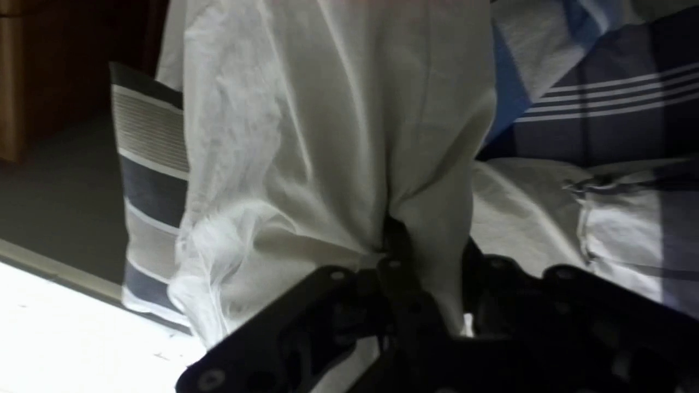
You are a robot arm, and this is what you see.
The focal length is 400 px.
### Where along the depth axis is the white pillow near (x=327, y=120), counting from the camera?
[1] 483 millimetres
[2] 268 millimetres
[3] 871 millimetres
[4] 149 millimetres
[4] 149 millimetres

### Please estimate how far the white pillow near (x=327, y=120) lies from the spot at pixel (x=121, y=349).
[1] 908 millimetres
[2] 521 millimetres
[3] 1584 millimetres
[1] 908 millimetres

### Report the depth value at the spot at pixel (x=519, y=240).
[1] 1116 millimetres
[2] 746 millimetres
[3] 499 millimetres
[3] 499 millimetres

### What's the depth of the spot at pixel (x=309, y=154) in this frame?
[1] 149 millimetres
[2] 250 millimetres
[1] 149 millimetres

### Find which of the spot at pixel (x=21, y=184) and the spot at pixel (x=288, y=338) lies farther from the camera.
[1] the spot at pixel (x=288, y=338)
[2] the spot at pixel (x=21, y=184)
[2] the spot at pixel (x=21, y=184)

